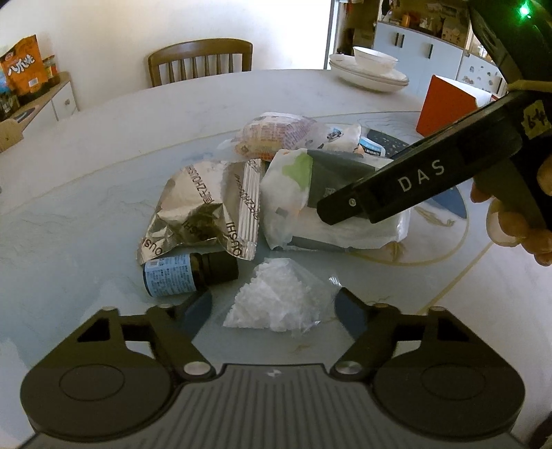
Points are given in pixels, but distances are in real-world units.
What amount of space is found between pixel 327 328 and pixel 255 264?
0.07 metres

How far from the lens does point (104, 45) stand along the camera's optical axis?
694 millimetres

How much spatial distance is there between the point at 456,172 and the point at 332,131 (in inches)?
8.67

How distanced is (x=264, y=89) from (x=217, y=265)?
0.41 m

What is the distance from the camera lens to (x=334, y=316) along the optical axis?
162 millimetres

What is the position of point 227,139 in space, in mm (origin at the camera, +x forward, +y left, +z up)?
(306, 57, 113)

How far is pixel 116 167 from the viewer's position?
0.27m

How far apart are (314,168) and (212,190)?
7.0cm

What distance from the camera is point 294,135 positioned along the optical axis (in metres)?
0.24

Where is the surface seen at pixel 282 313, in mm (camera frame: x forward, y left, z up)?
(145, -5, -47)

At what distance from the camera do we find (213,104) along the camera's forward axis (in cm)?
38.8

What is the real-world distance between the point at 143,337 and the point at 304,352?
9.8 centimetres

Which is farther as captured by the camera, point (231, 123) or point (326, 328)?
point (231, 123)

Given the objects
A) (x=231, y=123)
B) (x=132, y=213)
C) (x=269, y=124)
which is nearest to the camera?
(x=132, y=213)

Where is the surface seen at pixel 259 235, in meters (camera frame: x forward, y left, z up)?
(0.206, 0.011, -0.004)

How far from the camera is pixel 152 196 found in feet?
0.77

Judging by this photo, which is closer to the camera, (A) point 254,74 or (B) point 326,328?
(B) point 326,328

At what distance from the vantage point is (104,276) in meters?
0.17

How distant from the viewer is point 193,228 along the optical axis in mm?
174

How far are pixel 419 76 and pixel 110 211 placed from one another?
8.224 ft

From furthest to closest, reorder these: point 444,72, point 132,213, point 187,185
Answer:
point 444,72, point 132,213, point 187,185

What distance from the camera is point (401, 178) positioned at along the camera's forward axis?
99 mm
